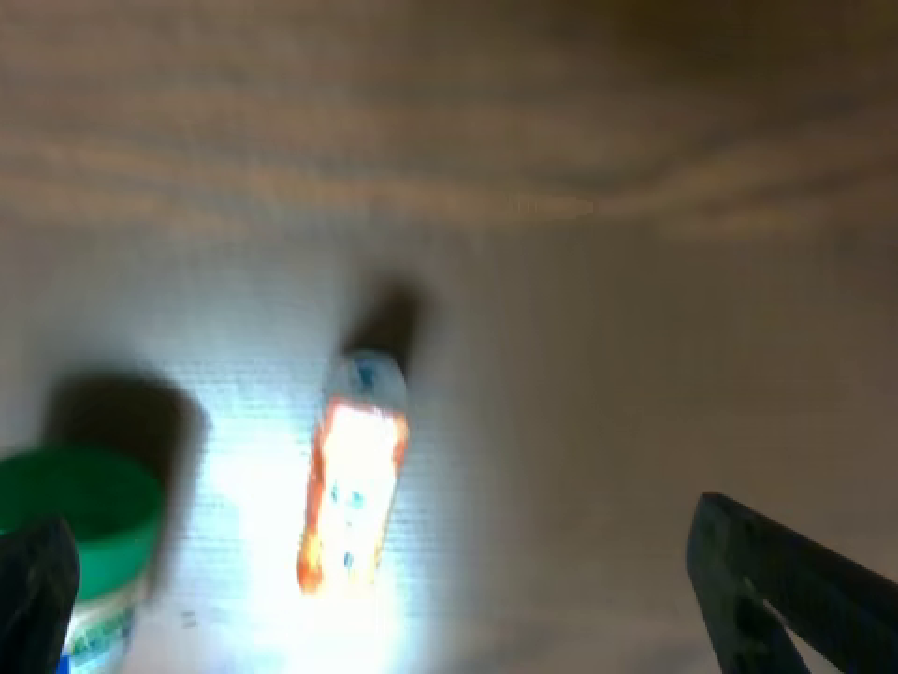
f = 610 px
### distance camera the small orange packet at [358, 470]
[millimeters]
192 mm

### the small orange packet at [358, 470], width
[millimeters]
30 mm

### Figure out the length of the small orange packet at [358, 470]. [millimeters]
87 mm

